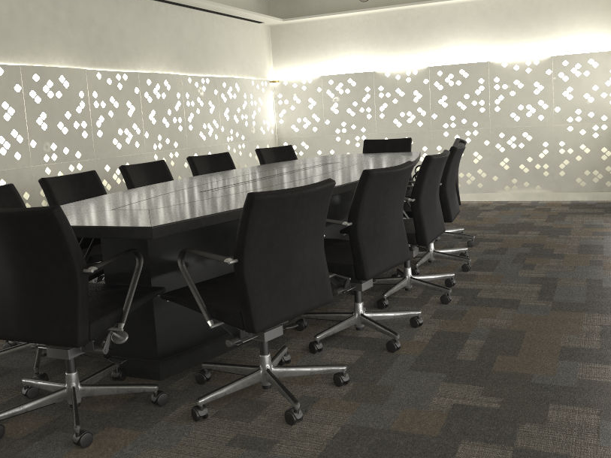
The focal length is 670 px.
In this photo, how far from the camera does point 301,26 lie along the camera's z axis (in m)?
7.36

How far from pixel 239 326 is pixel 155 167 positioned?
7.51ft

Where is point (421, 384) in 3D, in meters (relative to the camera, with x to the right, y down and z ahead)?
(0.42, 0.56, 2.40)

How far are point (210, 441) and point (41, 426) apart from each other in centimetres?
61

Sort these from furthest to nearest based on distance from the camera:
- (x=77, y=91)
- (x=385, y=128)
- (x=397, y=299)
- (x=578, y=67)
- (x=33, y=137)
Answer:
(x=385, y=128) → (x=578, y=67) → (x=77, y=91) → (x=33, y=137) → (x=397, y=299)

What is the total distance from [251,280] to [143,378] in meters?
0.81

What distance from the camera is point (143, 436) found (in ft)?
7.02

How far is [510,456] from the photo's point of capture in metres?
1.87

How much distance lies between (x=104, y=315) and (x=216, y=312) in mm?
362

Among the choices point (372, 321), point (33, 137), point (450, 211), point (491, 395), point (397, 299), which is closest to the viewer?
point (491, 395)

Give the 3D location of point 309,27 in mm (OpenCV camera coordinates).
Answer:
(42, -2240, 7325)

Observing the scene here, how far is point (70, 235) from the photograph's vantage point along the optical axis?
79.7 inches

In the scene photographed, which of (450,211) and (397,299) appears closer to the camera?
(397,299)

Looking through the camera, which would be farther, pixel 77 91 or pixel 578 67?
pixel 578 67

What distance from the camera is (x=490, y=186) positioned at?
6.69m

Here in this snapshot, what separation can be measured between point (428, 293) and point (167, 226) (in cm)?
180

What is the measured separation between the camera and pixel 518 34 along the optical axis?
645 cm

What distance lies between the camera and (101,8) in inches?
198

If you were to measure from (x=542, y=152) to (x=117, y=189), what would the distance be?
3.98 metres

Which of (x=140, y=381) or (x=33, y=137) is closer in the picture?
(x=140, y=381)

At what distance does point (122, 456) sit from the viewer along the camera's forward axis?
2019mm

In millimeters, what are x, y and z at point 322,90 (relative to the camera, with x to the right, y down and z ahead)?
(189, -1517, 7238)

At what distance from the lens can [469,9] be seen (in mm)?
6597
